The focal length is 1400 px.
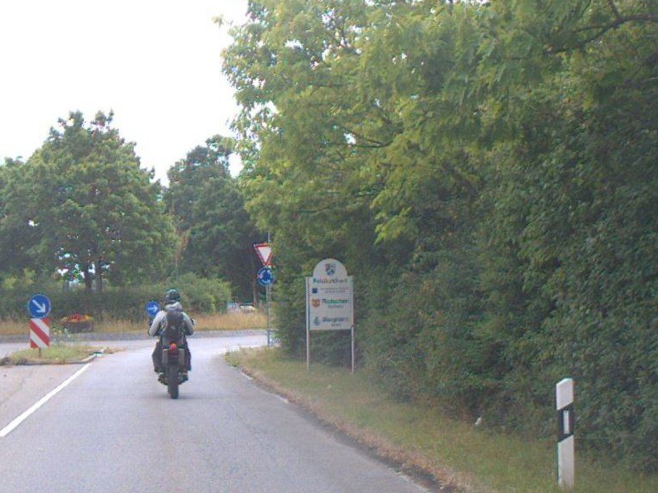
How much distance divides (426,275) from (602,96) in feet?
31.8

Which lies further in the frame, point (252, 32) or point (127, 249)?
point (127, 249)

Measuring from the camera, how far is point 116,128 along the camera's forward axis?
6393cm

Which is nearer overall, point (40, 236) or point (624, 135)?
point (624, 135)

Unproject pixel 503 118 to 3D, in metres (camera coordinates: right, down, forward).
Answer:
(1.57, -1.11, 13.07)

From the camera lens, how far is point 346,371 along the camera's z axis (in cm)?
3253

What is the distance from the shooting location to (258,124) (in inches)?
878

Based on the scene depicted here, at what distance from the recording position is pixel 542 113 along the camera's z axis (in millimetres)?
14945

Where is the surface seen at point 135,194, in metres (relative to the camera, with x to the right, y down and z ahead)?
(-8.65, -2.25, 62.30)

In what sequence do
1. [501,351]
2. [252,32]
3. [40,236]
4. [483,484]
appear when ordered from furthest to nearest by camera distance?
[40,236], [252,32], [501,351], [483,484]

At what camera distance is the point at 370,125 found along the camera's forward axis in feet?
75.1

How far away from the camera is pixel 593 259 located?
1387cm

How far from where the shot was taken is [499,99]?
13045 millimetres

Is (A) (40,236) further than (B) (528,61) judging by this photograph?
Yes

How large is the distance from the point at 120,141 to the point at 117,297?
692 centimetres

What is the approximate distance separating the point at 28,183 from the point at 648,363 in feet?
172

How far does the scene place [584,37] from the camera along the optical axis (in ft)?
45.4

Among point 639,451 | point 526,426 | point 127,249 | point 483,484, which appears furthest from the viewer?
point 127,249

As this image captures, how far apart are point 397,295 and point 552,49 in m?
10.5

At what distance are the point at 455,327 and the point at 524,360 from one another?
2422 mm

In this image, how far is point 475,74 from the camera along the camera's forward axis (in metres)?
12.3

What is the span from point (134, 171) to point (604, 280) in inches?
2005

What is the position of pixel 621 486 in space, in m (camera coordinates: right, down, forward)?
(2.41, 1.90, 11.85)
